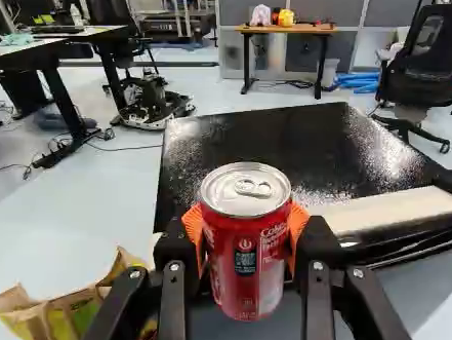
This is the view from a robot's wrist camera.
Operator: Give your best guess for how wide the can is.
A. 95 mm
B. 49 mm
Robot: B. 49 mm
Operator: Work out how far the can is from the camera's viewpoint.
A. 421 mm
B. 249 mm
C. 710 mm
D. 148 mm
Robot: D. 148 mm
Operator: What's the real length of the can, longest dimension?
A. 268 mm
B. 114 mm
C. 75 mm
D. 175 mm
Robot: B. 114 mm
